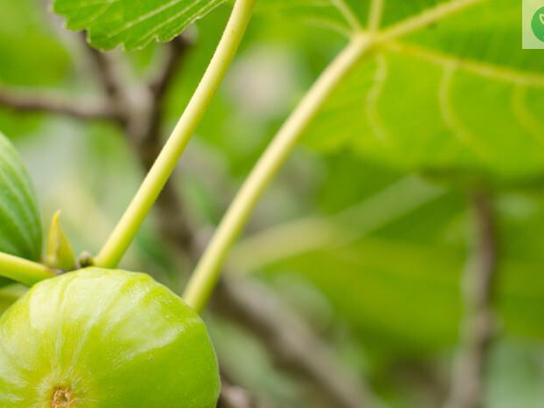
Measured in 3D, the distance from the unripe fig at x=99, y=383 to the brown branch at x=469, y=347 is 18.1 cm.
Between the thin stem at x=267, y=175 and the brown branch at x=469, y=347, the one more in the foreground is the thin stem.
